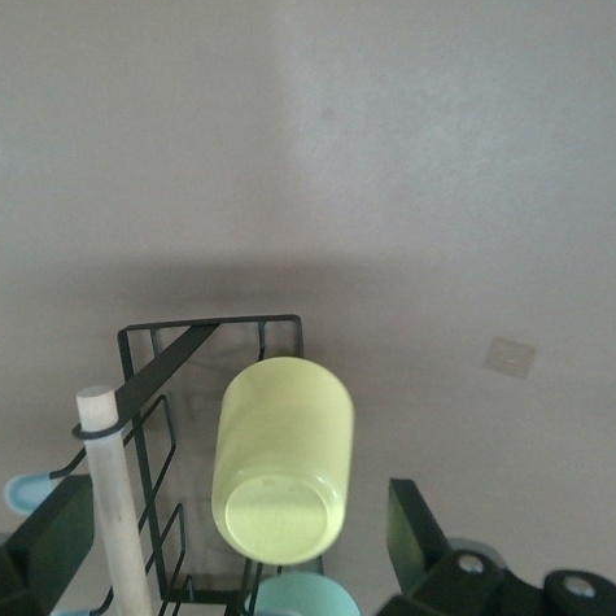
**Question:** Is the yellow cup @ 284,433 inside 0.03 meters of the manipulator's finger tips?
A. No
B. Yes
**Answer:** A. No

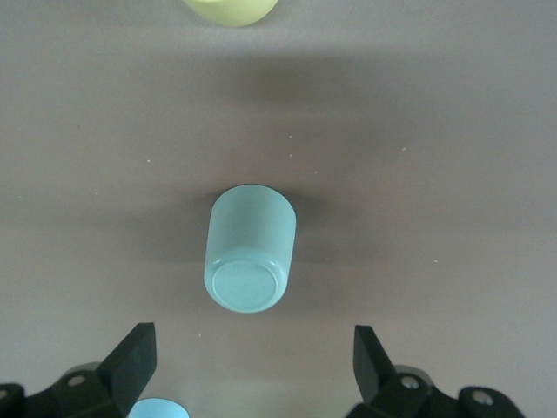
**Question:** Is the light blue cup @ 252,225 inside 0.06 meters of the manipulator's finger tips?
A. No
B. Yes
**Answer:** A. No

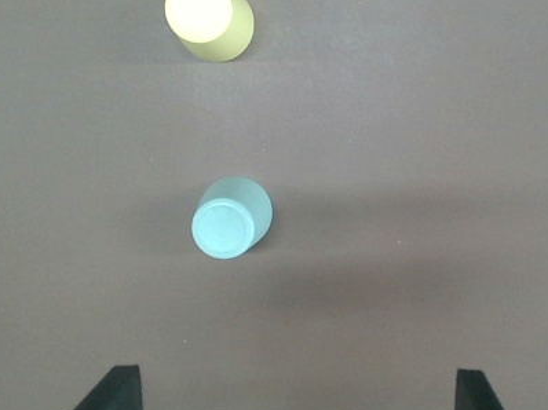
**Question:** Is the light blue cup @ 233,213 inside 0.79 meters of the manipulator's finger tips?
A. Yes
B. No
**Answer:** A. Yes

